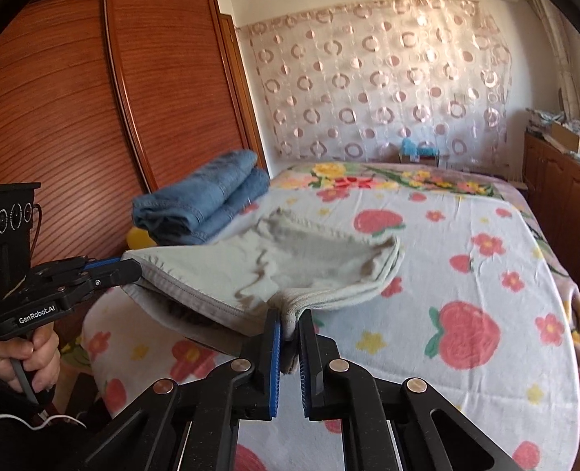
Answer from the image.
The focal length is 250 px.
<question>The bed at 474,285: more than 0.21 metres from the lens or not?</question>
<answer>Yes.</answer>
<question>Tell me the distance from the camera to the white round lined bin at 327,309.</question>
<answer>I can't spot any white round lined bin.</answer>
